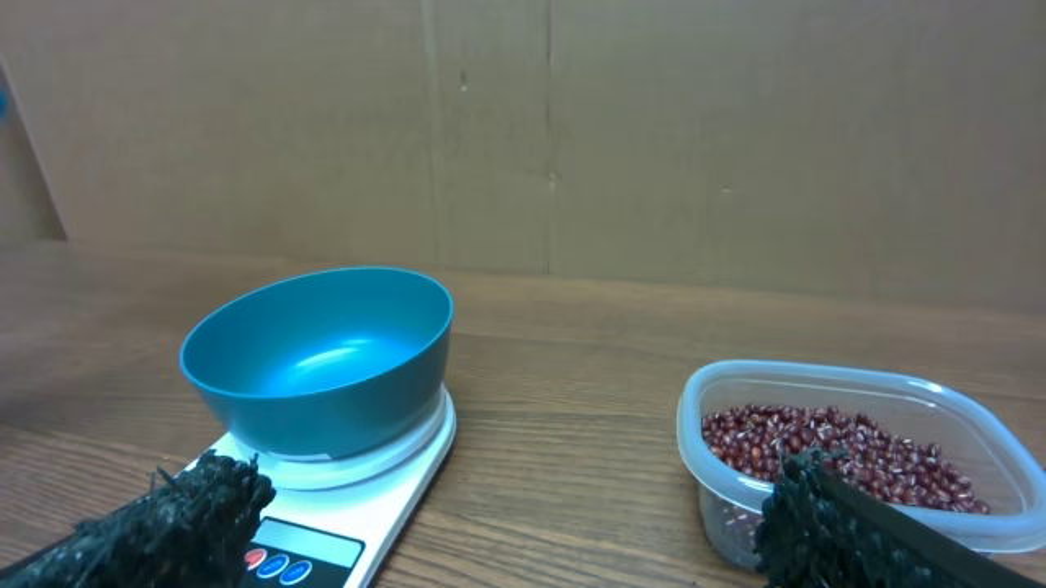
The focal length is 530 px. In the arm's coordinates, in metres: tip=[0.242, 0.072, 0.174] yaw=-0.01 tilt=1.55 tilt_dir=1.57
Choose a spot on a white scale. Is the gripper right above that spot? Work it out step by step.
White scale: pixel (335, 516)
Where the gripper would land: below the image
Error right in the image ≈ -0.111 m
Error up in the image ≈ 0.142 m
Image right, in the arm's axes = (cos(yaw), sin(yaw)) = (cos(-0.01), sin(-0.01)) = (1.000, -0.010)
Image up, in the arm's axes = (-sin(yaw), cos(yaw)) = (0.010, 1.000)
Move = error right · image right + error up · image up = -0.111 · (1.000, -0.010) + 0.142 · (0.010, 1.000) = (-0.110, 0.143) m
Goal = tip + move = (0.242, 0.072) + (-0.110, 0.143) = (0.132, 0.215) m
Distance to move = √((-0.110)² + 0.143²) = 0.180 m
Lined up (within 0.02 m)? 0.180 ≥ 0.02, so no
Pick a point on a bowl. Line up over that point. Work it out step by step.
Bowl: pixel (314, 360)
Where the gripper would land: below the image
Error right in the image ≈ -0.166 m
Error up in the image ≈ 0.272 m
Image right, in the arm's axes = (cos(yaw), sin(yaw)) = (cos(-0.01), sin(-0.01)) = (1.000, -0.010)
Image up, in the arm's axes = (-sin(yaw), cos(yaw)) = (0.010, 1.000)
Move = error right · image right + error up · image up = -0.166 · (1.000, -0.010) + 0.272 · (0.010, 1.000) = (-0.163, 0.274) m
Goal = tip + move = (0.242, 0.072) + (-0.163, 0.274) = (0.079, 0.346) m
Distance to move = √((-0.163)² + 0.274²) = 0.319 m
Already lined up (within 0.02 m)? 0.319 ≥ 0.02, so no
